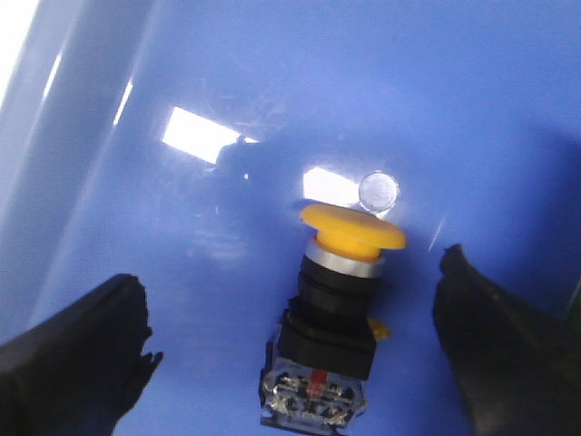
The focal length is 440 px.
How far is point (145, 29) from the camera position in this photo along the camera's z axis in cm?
17.0

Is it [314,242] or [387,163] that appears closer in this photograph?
[314,242]

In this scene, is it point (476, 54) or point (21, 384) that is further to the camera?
point (476, 54)

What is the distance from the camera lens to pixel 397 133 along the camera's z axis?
0.182 meters

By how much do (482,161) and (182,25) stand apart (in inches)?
5.20

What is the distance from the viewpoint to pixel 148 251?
181 mm

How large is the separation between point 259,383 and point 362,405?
4.6 centimetres

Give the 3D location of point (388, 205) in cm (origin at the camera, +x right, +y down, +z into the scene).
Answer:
(4.0, 0.3, 18.4)

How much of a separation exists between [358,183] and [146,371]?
117 millimetres

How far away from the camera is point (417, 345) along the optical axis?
0.189 m

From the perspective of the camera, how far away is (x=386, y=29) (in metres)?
0.179

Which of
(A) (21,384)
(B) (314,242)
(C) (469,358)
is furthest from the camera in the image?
(B) (314,242)

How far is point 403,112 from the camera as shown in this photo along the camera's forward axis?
0.596 ft

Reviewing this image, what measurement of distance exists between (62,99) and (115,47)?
2.7 cm

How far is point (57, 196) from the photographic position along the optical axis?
163 mm

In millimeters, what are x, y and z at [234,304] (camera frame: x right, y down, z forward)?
(-23, 44, 184)

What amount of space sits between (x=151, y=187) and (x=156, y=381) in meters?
0.080

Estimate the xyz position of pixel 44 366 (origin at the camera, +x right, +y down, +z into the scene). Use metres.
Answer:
(-0.038, 0.026, 0.068)

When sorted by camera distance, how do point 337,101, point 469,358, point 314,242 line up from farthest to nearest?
point 337,101 → point 314,242 → point 469,358

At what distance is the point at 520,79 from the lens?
182mm

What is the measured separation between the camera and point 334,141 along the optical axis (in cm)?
18.1

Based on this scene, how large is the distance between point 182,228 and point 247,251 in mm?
28
